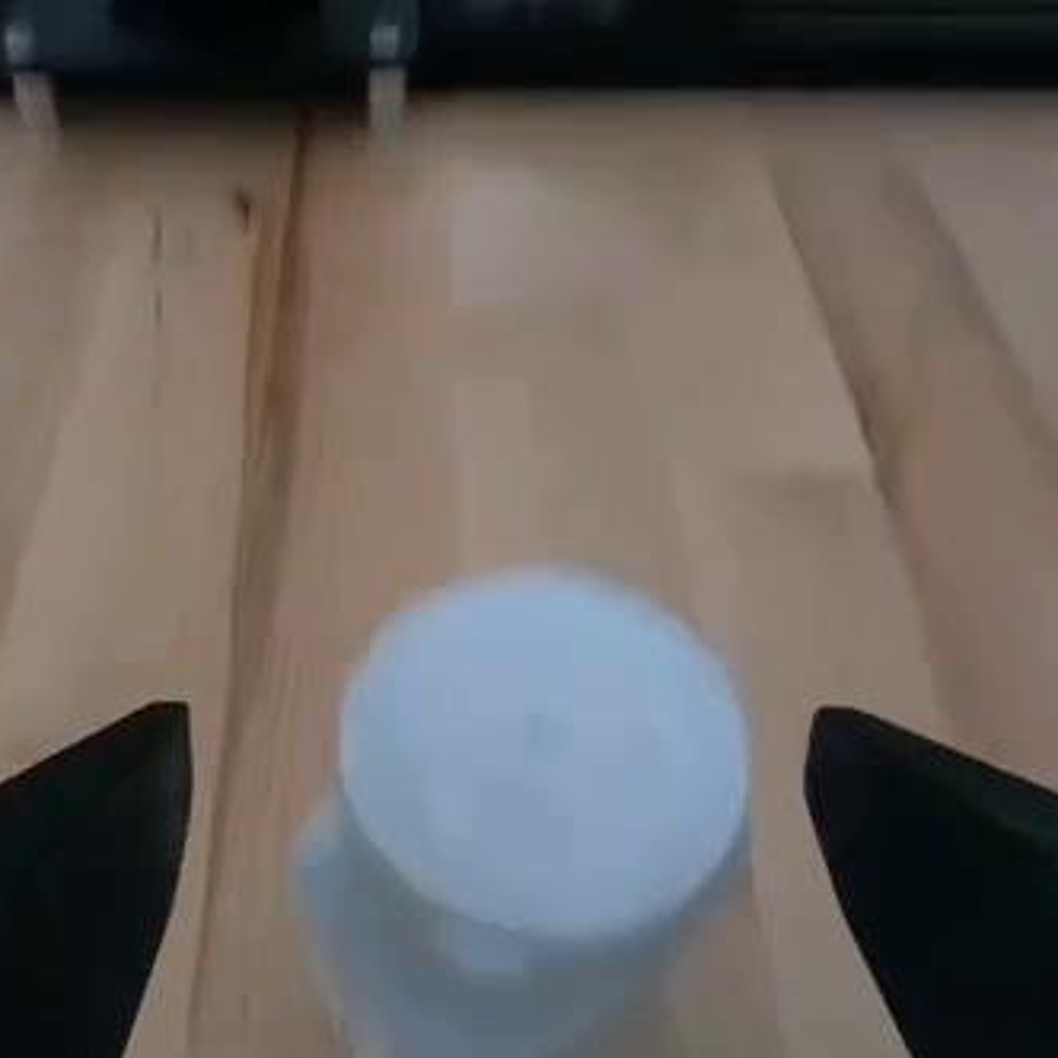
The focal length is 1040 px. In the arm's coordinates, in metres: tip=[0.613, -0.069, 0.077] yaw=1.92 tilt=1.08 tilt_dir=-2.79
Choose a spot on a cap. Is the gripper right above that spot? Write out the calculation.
Cap: at (543, 760)
Spot straight below the gripper: (523, 763)
Offset right in the image ≈ 0.000 m
Offset up in the image ≈ -0.008 m
Image right, in the arm's axes = (cos(yaw), sin(yaw)) = (cos(1.92), sin(1.92)) = (-0.342, 0.940)
Image up, in the arm's axes = (-sin(yaw), cos(yaw)) = (-0.940, -0.342)
Move = offset right × image right + offset up × image up = 0.000 × (-0.342, 0.940) + (-0.008) × (-0.940, -0.342) = (0.008, 0.003) m
Goal = tip + move = (0.613, -0.069) + (0.008, 0.003) = (0.621, -0.066) m
Length of the move = √(0.008² + 0.003²) = 0.009 m
Lined up (within 0.02 m)? 0.009 < 0.02, so yes
